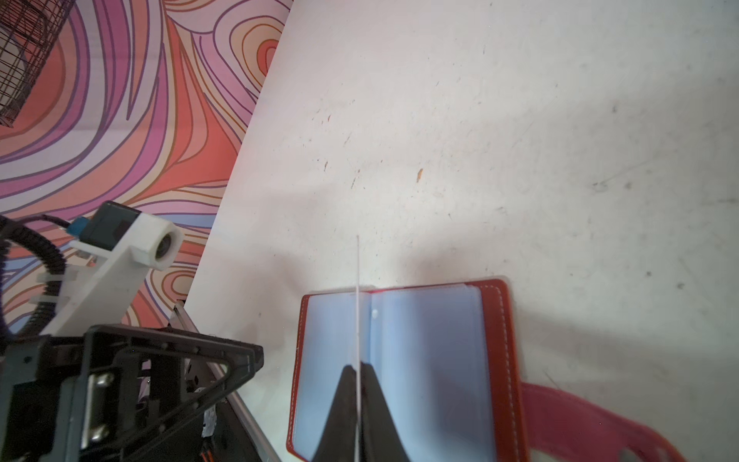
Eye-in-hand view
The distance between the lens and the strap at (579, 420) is nine centimetres.
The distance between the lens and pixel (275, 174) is thirty-six centimetres.
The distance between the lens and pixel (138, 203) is forty-seven centimetres.
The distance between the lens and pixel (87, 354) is twelve centimetres.
